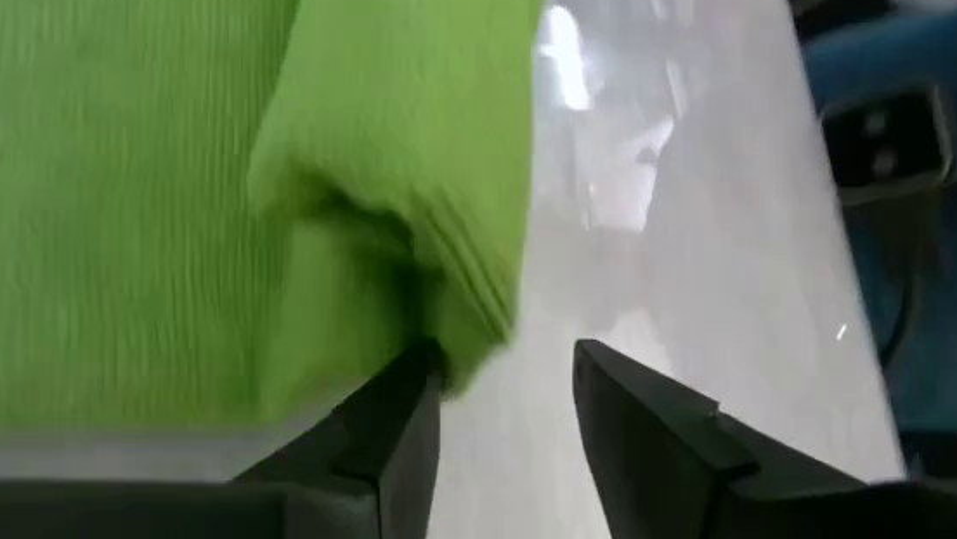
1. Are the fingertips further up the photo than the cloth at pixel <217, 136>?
No.
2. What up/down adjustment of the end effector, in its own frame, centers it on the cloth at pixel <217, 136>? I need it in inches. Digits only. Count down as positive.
-1.8
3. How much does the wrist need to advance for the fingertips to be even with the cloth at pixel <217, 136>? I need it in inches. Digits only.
0.4
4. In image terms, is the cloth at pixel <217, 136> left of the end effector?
Yes.
